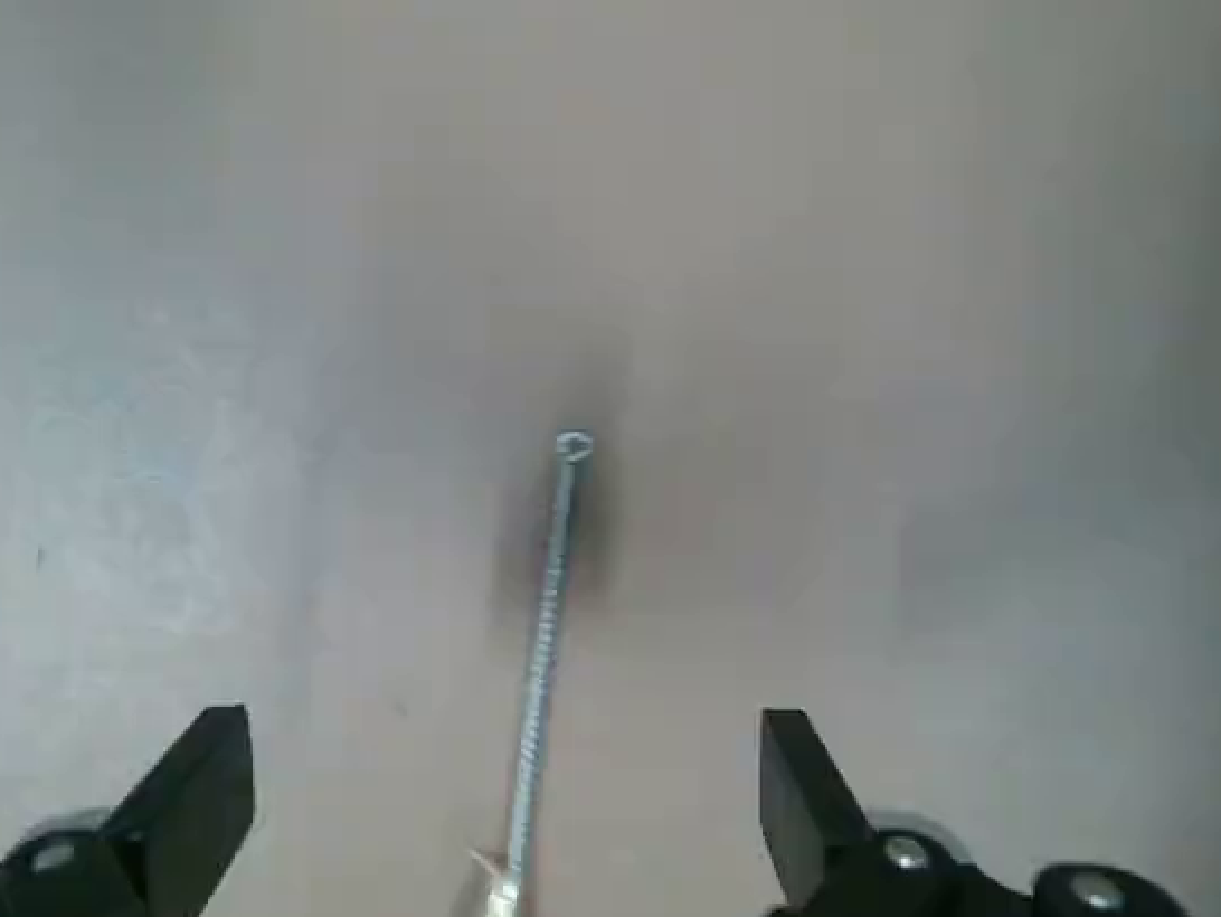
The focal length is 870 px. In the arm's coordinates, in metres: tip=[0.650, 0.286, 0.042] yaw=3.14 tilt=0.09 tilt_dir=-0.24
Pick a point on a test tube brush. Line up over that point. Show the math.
Test tube brush: pixel (540, 638)
Spot straight below the gripper: (537, 643)
Error right in the image ≈ 0.001 m
Error up in the image ≈ 0.001 m
Image right, in the arm's axes = (cos(yaw), sin(yaw)) = (cos(3.14), sin(3.14)) = (-1.000, 0.002)
Image up, in the arm's axes = (-sin(yaw), cos(yaw)) = (-0.002, -1.000)
Move = error right × image right + error up × image up = 0.001 × (-1.000, 0.002) + 0.001 × (-0.002, -1.000) = (-0.001, -0.001) m
Target = tip + move = (0.650, 0.286) + (-0.001, -0.001) = (0.649, 0.285) m
Length of the move = √((-0.001)² + (-0.001)²) = 0.001 m
Lined up to begin with (within 0.02 m)? 0.001 < 0.02, so yes
